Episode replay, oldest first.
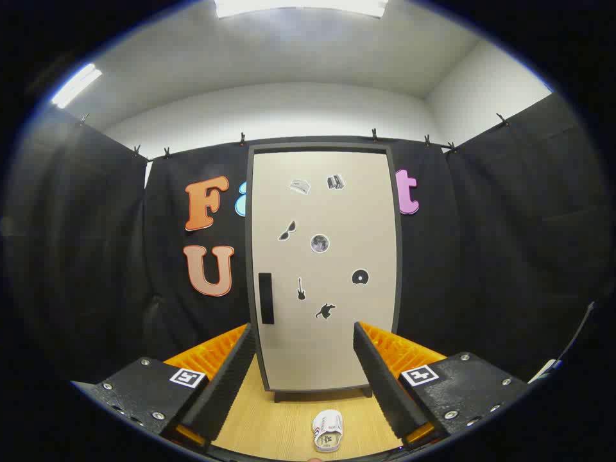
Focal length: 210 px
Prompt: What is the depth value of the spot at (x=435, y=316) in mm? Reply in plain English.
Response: I'd say 967 mm.

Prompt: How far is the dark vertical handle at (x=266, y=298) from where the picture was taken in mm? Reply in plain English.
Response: Depth: 449 mm.

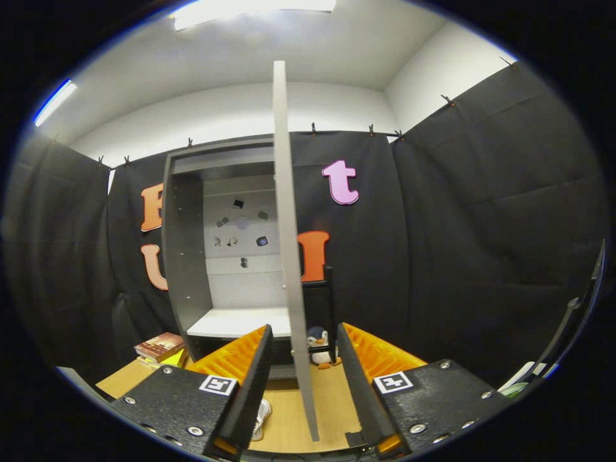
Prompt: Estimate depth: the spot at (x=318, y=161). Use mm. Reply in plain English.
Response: Roughly 1097 mm.

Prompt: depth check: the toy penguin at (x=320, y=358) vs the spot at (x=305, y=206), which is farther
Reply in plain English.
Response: That would be the spot at (x=305, y=206).

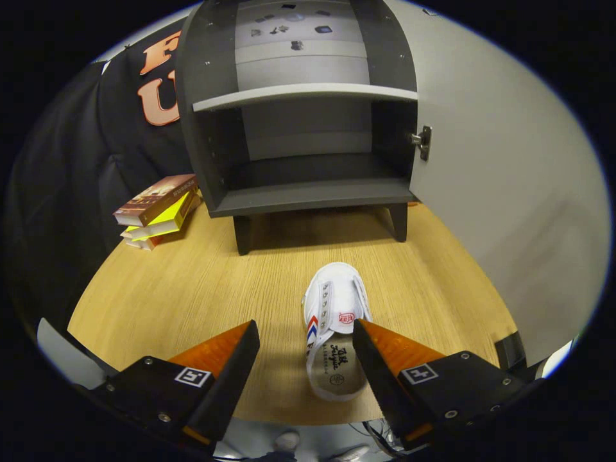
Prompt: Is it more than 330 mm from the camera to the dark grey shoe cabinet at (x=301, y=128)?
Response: yes

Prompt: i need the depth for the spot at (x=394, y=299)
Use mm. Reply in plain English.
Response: Maybe 293 mm.

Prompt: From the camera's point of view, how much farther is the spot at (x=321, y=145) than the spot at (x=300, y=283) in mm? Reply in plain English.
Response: Looks like 211 mm.

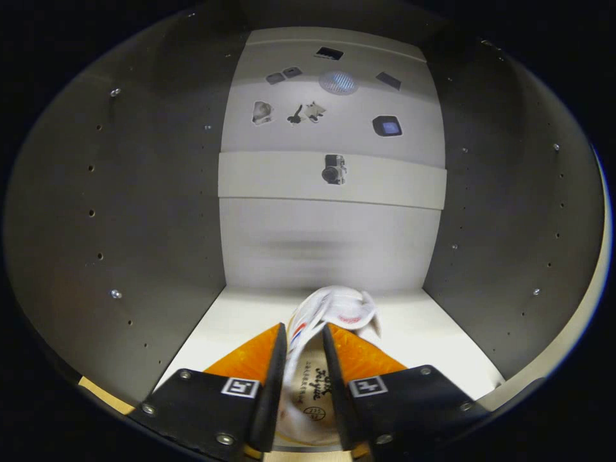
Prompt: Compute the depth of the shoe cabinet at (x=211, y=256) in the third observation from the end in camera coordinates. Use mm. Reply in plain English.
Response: Somewhere near 747 mm.

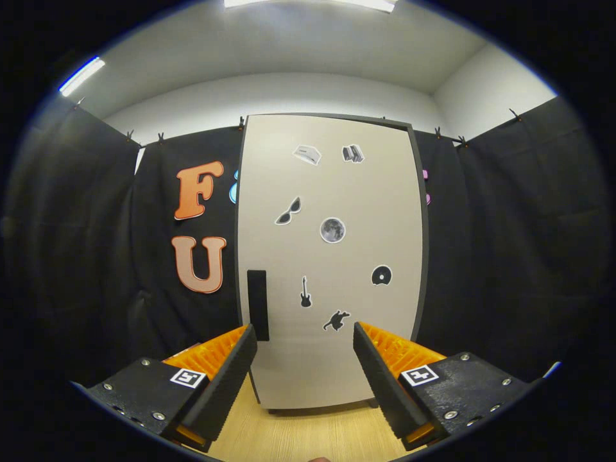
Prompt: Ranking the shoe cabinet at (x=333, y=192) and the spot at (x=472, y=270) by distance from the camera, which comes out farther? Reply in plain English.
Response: I think the spot at (x=472, y=270).

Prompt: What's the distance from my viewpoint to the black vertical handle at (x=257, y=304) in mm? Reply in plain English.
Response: 330 mm.

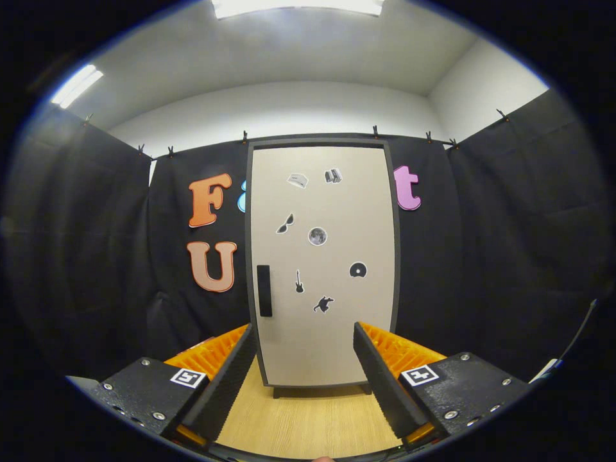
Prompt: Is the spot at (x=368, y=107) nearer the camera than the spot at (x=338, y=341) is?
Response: no

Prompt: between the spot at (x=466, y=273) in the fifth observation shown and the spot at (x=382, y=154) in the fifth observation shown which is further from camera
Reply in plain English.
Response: The spot at (x=466, y=273) in the fifth observation shown, I'd say.

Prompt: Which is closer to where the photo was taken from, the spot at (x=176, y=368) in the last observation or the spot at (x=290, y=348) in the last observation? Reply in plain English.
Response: The spot at (x=176, y=368) in the last observation is in front.

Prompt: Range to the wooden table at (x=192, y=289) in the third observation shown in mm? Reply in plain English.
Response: Looks like 338 mm.

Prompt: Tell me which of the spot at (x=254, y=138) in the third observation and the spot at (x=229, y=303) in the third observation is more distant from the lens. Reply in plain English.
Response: The spot at (x=254, y=138) in the third observation, by depth.

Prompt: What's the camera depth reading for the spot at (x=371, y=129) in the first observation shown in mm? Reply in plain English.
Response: Roughly 1207 mm.

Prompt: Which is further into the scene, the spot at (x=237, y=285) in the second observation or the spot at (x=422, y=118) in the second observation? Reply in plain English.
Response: The spot at (x=422, y=118) in the second observation is the farther one.

